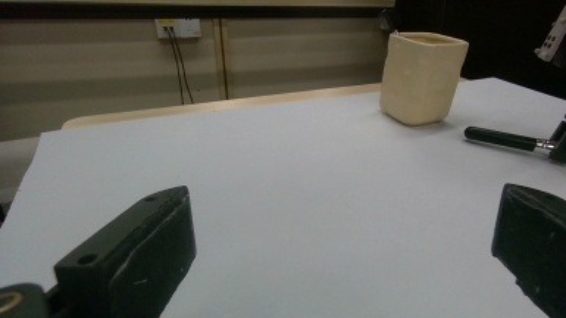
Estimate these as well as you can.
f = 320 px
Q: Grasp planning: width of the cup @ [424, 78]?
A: 9.9 cm
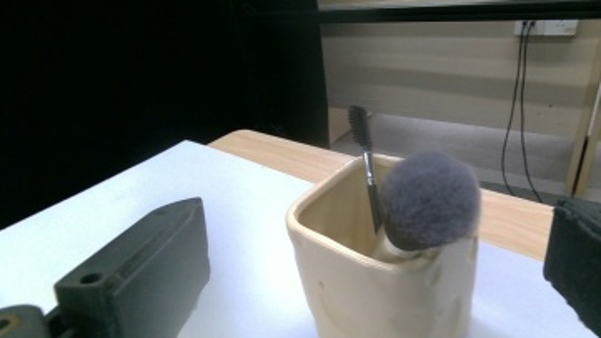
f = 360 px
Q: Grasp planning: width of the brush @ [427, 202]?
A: 3.1 cm
